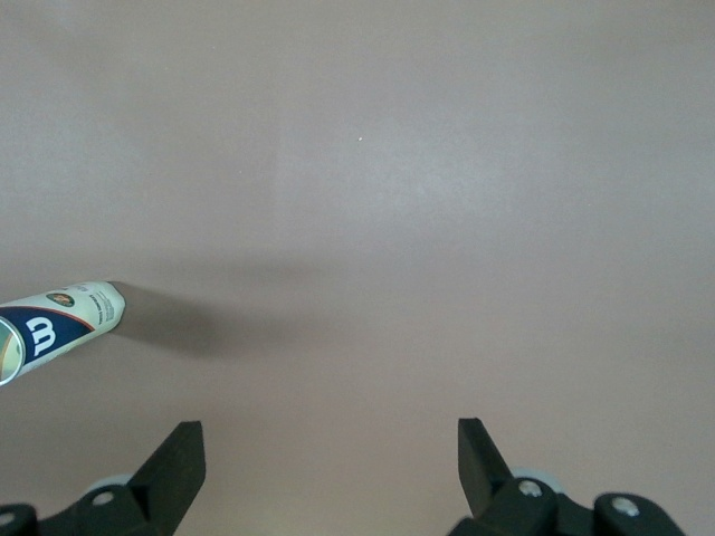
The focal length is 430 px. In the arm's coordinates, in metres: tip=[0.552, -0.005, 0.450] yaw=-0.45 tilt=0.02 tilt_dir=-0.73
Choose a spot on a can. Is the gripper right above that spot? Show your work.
Can: at (46, 324)
Spot straight below the gripper: (343, 273)
Gap right in the picture ≈ -0.304 m
Gap up in the picture ≈ -0.025 m
Picture right, in the arm's axes = (cos(yaw), sin(yaw)) = (cos(-0.45), sin(-0.45)) = (0.900, -0.435)
Picture up, in the arm's axes = (-sin(yaw), cos(yaw)) = (0.435, 0.900)
Move = gap right · picture right + gap up · picture up = -0.304 · (0.900, -0.435) + (-0.025) · (0.435, 0.900) = (-0.284, 0.110) m
New position = tip + move = (0.552, -0.005) + (-0.284, 0.110) = (0.268, 0.105) m
Distance to move = √((-0.284)² + 0.110²) = 0.305 m
Lined up (within 0.02 m)? 0.305 ≥ 0.02, so no
